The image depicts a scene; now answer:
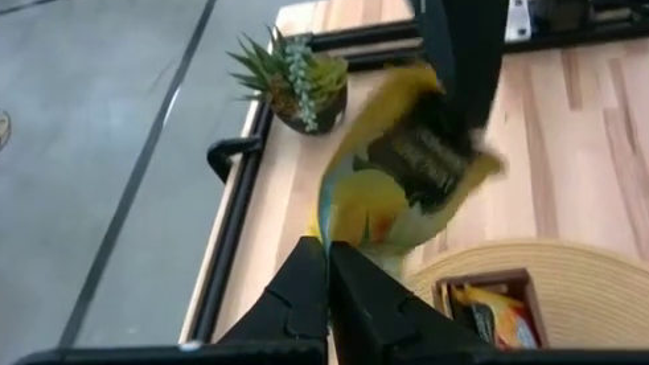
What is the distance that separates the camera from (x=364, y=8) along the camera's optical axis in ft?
2.202

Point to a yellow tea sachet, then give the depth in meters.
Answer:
[395,168], 0.113 meters

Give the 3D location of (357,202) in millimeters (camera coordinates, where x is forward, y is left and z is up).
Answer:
(114, -8, -5)

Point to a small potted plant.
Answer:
(295,74)

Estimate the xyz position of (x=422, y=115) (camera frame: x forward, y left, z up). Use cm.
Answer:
(11.2, -2.5, 1.7)

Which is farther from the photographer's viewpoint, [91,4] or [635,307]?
[91,4]

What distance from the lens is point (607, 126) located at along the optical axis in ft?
1.495

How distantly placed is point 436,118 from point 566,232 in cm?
36.1

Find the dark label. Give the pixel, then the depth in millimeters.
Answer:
[427,159], 114 millimeters

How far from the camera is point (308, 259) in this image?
3.58 inches

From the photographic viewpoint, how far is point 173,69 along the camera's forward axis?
89.79 inches

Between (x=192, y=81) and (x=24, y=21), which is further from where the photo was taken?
(x=24, y=21)

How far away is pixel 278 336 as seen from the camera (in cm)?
6.0

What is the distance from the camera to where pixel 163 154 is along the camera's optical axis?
6.344 feet

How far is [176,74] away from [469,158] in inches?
93.17

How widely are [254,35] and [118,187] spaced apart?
104.0 centimetres

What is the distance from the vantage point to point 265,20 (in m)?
2.270

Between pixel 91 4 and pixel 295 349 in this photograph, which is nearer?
pixel 295 349

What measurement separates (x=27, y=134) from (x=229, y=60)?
132.3 cm

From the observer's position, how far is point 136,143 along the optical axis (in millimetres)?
2037
